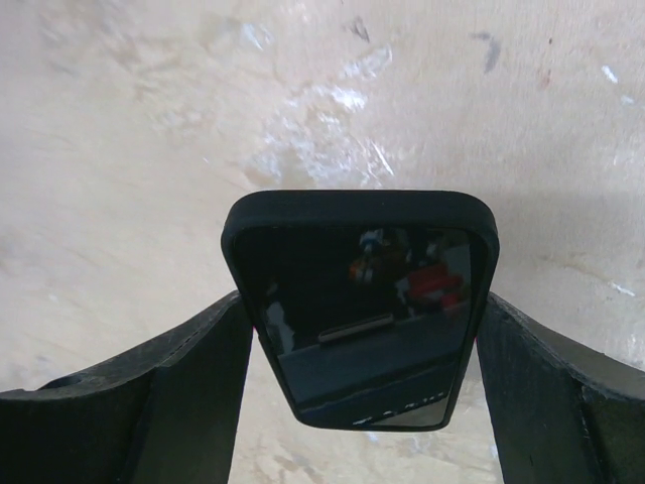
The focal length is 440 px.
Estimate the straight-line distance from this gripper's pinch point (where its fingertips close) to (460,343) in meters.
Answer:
0.03

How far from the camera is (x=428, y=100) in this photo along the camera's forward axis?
22.2 cm

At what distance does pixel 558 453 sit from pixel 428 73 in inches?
7.52

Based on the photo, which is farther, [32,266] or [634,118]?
[32,266]

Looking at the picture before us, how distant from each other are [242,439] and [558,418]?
0.28 meters

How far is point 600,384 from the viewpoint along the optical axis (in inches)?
2.90

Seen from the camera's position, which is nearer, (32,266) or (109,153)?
(109,153)

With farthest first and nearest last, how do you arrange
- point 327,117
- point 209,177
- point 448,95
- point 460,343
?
point 209,177
point 327,117
point 448,95
point 460,343

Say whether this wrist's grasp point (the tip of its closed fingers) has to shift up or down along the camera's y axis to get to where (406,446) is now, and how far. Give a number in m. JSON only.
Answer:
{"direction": "down", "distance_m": 0.096}

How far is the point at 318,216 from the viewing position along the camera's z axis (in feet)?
0.36

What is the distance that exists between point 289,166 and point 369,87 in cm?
6.7

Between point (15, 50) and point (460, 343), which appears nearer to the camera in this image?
point (460, 343)

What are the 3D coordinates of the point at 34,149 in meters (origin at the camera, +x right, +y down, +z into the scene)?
(-0.228, -0.074, 0.374)

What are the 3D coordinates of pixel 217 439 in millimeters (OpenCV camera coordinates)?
(-26, 50, 114)

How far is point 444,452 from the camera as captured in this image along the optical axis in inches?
9.76

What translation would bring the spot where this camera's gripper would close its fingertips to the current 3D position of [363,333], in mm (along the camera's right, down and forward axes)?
(-1, 1, -7)

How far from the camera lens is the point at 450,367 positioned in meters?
0.15

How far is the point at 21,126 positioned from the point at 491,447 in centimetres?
41.8

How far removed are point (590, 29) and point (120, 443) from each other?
22.7cm

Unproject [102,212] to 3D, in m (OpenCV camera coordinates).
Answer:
(-0.165, -0.022, 0.349)

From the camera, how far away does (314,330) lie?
0.462 ft

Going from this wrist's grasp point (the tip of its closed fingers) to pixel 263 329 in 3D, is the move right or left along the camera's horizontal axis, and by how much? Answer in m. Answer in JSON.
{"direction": "left", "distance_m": 0.032}

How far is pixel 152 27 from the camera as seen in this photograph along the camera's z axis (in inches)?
11.77

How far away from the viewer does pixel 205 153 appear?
0.29 meters

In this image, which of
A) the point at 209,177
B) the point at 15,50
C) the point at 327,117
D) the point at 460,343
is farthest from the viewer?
the point at 15,50

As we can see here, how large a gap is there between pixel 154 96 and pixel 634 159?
28.8 centimetres

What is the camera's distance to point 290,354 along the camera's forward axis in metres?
0.15
